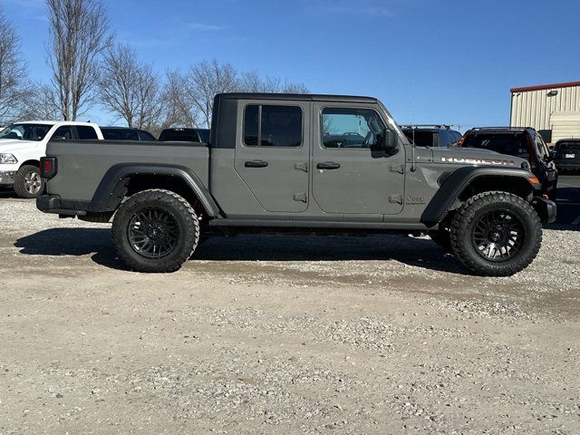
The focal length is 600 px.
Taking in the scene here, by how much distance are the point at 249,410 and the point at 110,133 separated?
14.4 m

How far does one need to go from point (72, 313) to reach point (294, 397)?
8.00ft

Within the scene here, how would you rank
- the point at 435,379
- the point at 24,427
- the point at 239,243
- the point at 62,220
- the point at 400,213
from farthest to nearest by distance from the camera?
the point at 62,220 → the point at 239,243 → the point at 400,213 → the point at 435,379 → the point at 24,427

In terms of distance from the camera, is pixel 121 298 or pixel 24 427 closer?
pixel 24 427

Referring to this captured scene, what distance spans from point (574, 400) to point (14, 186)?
1296 cm

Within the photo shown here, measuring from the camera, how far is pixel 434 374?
12.6ft

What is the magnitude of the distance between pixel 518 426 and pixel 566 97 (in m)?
36.2

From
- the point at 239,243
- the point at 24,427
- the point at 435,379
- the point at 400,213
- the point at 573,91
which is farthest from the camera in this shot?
the point at 573,91

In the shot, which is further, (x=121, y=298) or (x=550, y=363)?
(x=121, y=298)

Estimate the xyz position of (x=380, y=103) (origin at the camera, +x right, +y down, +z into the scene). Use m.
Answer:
(1.00, -1.27, 6.64)

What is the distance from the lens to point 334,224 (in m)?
6.50

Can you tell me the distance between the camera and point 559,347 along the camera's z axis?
4398 millimetres

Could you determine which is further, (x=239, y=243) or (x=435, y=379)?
(x=239, y=243)

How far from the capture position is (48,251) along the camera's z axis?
25.1ft

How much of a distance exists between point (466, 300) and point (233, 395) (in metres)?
2.93

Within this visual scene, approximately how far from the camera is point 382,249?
8.26 meters

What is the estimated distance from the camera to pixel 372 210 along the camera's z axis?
654 cm

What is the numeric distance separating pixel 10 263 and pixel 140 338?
3.27 m

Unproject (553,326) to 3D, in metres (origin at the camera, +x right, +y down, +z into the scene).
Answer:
(2.16, 0.90, 4.89)

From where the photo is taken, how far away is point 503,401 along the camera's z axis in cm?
346

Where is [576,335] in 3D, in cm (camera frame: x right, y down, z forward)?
(225, 93, 468)

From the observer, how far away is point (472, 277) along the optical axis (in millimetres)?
6602

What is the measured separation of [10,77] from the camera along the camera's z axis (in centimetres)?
2667
